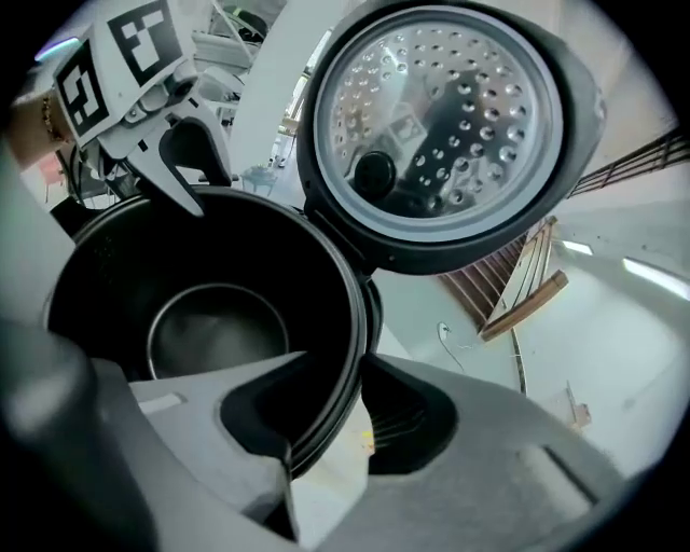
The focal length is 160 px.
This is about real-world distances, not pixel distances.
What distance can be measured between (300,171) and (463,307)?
2.49 m

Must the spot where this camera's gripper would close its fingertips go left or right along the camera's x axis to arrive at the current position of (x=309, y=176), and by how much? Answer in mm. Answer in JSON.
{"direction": "left", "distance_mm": 33}

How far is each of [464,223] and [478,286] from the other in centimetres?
266.4

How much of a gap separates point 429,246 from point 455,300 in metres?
2.34

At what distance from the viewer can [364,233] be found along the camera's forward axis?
164mm

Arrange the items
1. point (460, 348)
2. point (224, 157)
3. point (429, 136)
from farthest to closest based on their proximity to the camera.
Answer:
point (460, 348)
point (224, 157)
point (429, 136)

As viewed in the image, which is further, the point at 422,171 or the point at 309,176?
the point at 309,176

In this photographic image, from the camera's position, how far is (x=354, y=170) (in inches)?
6.19

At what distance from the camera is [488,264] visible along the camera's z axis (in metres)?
2.12

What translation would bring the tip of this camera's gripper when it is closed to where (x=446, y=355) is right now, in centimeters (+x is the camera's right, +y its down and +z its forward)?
(92.3, 68.8, 107.9)

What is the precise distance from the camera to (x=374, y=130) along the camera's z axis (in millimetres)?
127

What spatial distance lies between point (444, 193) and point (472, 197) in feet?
0.07

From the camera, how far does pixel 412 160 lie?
11.8 cm

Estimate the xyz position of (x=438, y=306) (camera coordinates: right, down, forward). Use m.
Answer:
(1.059, 0.398, 1.619)

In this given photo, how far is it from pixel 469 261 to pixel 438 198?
0.185ft

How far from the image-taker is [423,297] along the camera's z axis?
5.283 feet

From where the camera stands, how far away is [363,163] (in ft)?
0.48

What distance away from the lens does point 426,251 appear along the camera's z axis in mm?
128

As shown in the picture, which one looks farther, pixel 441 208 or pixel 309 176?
pixel 309 176

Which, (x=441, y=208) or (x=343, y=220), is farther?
(x=343, y=220)

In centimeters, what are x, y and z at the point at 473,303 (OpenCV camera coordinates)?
(178.2, 44.6, 182.8)

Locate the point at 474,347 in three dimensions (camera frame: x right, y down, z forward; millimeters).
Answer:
(1502, 874, 1438)

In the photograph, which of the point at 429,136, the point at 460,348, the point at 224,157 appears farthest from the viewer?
the point at 460,348

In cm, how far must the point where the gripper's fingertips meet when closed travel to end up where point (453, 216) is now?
13.6

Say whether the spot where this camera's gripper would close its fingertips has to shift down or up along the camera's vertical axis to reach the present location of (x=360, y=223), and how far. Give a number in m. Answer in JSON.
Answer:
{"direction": "up", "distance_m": 0.103}

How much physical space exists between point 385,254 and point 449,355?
1.58m

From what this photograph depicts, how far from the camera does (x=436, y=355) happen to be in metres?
1.14
